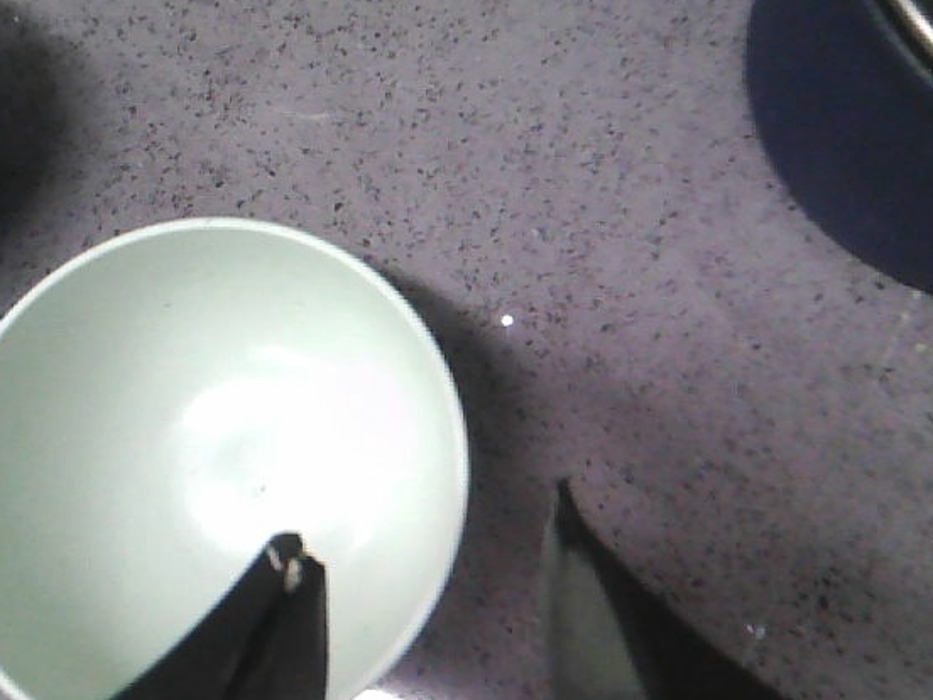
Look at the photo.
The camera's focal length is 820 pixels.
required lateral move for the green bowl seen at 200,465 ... left
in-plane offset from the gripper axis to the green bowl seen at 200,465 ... 67 millimeters left; 47 millimeters down
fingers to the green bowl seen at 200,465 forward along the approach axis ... 127 millimeters
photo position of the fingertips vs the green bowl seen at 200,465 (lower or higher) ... lower
